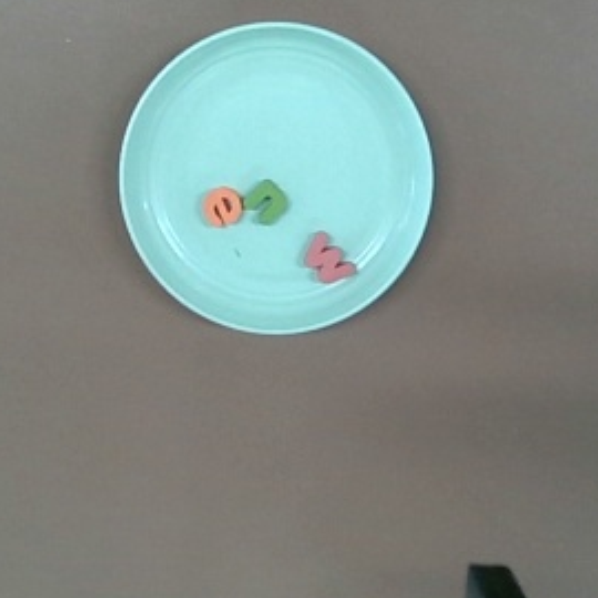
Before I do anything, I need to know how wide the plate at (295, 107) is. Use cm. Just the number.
19.8

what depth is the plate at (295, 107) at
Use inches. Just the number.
21.6

